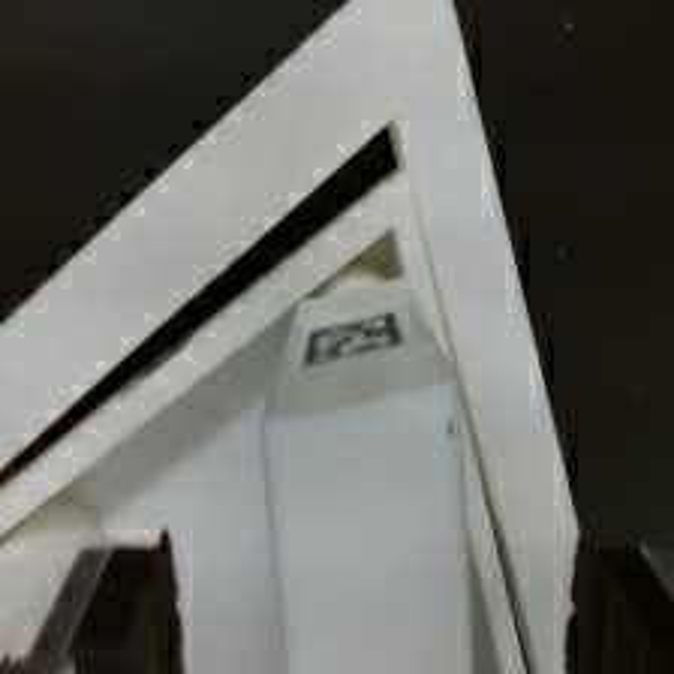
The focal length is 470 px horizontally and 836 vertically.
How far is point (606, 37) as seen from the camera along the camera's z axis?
15.1 cm

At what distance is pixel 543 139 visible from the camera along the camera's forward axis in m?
0.155

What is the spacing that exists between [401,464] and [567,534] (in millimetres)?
89

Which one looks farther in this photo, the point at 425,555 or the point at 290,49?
the point at 290,49

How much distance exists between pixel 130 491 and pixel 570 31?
0.563ft

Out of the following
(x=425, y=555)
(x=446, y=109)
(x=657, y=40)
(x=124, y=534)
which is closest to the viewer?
(x=425, y=555)

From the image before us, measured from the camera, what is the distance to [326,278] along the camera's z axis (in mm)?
137

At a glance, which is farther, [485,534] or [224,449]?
[224,449]

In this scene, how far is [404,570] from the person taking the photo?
0.080 meters

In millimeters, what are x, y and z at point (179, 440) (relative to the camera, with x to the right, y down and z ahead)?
(-57, 22, 168)

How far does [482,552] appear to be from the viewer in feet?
0.480

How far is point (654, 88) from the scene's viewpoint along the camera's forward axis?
153 millimetres

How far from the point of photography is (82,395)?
15.4 cm

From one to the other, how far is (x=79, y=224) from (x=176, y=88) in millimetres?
42

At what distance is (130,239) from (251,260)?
0.115 ft

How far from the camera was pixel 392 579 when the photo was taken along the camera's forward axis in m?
0.081

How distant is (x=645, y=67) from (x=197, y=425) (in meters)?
0.163

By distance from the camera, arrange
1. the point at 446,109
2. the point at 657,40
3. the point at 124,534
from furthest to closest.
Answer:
1. the point at 124,534
2. the point at 657,40
3. the point at 446,109

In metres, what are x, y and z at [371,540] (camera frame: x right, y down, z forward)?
(0.005, 0.020, 0.080)

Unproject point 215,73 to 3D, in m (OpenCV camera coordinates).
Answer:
(-0.041, -0.047, 0.153)

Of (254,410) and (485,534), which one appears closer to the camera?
(485,534)

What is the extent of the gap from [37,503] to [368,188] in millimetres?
118

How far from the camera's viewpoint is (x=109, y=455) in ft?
0.554
